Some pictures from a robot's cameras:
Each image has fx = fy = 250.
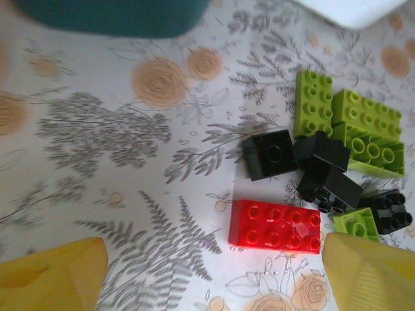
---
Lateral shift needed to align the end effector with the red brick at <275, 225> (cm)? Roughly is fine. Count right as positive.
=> +4
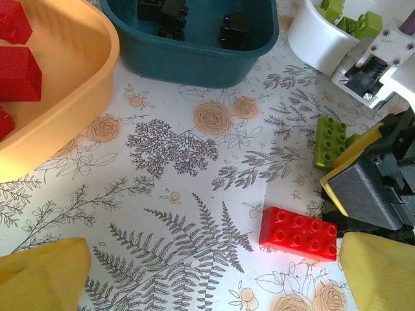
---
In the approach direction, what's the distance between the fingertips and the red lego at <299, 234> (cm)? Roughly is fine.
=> 9
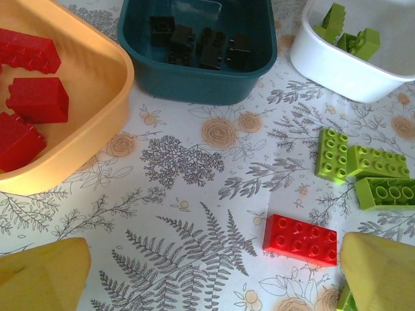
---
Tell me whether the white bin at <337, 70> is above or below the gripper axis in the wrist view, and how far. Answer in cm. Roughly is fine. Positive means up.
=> +3
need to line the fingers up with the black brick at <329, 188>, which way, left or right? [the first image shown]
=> right
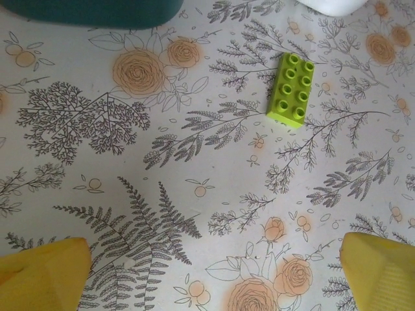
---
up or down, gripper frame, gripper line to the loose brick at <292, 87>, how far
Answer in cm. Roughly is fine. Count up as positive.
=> +3
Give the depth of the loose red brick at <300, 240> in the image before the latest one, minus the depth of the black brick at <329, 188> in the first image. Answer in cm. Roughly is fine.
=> 5
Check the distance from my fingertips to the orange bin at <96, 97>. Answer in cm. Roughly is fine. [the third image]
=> 24
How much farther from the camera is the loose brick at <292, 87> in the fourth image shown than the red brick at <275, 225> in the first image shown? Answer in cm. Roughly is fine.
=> 4
